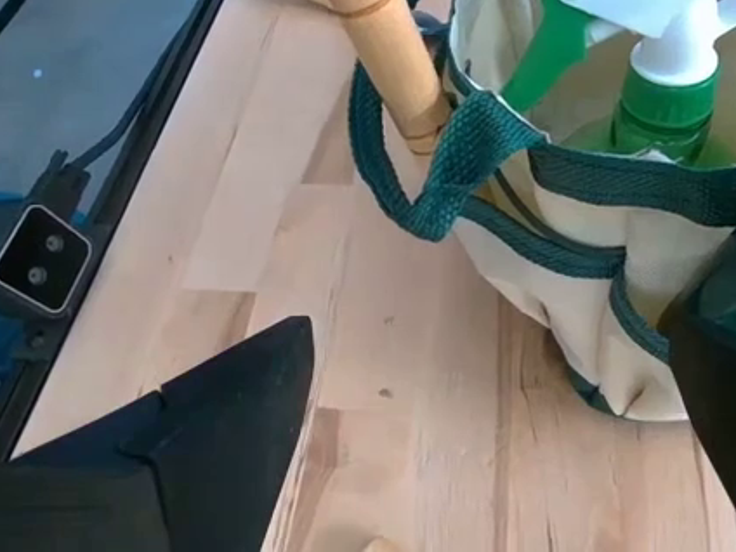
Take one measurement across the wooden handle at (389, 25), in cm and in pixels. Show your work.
Actual span ≈ 1.6 cm
Edges: (353, 43), (410, 15)
Span in the image = √((410 - 353)² + (43 - 15)²) = 64 px
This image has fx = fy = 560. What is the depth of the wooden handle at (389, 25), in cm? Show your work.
Distance = focal length · actual span / span in the image = 560 · 1.6 / 64 = 14.0 cm
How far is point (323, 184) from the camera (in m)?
0.326
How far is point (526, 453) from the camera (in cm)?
23.9
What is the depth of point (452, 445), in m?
0.244
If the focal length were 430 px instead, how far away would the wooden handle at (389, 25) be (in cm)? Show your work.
Distance = focal length · actual span / span in the image = 430 · 1.6 / 64 = 10.8 cm
